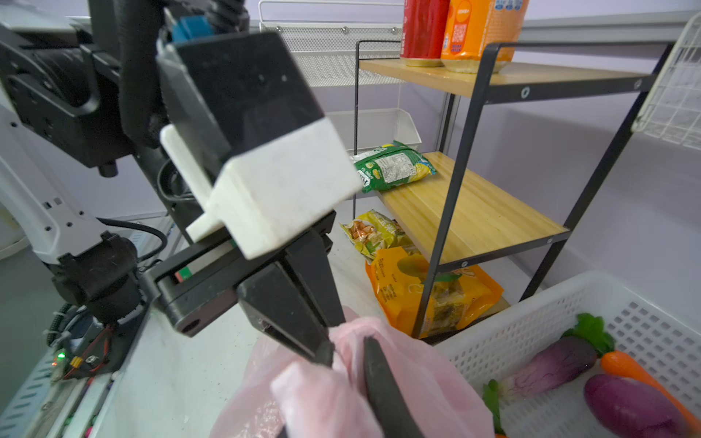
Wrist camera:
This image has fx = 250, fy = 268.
**For the slowest grab of the carrot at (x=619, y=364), should the gripper parked at the left or right edge of the picture be used?**
left

**In standard image coordinates, where y grows downward, which of the green snack packet at (x=390, y=166) or the eggplant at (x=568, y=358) has the smaller y value?**
the green snack packet

**Between the claim that the green snack packet at (x=390, y=166) is further left than the eggplant and the claim that the eggplant is further left than the green snack packet at (x=390, y=166), which is mistaken, the first claim or the second claim?**
the second claim

**If this photo were flipped top-to-bottom, on which side of centre would the eggplant be: right or left?**
right

**Suppose the green snack packet at (x=390, y=166) is to be moved into the carrot's column of the photo. Is the needed shift toward the left?**
no

**Ranking the objects by how close they appear to the image's bottom edge, closest first, does the eggplant rank above the green snack packet at (x=390, y=166)?**
yes

